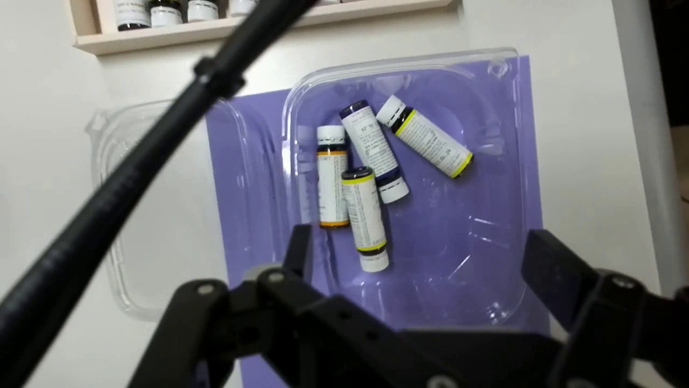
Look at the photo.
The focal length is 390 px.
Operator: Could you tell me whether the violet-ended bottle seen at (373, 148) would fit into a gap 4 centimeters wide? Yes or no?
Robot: yes
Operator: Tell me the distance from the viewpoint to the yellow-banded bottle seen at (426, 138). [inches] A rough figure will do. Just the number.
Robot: 11
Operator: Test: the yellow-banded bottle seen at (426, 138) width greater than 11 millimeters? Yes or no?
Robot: yes
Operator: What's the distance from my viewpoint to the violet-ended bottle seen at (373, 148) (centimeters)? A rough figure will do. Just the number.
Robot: 29
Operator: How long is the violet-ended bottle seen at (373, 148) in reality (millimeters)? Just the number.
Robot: 79
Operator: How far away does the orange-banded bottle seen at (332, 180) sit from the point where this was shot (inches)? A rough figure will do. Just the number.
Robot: 12
